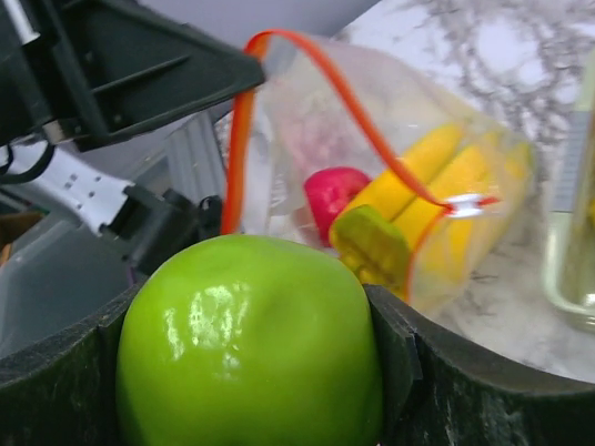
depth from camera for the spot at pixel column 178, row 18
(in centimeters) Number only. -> 58.1
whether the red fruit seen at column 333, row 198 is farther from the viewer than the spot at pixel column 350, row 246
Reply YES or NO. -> YES
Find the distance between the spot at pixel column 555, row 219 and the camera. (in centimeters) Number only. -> 28.7
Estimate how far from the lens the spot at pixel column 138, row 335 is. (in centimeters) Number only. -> 9.9
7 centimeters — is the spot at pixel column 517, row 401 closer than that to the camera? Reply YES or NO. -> YES
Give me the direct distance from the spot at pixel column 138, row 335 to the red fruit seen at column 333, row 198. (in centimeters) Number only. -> 30.5
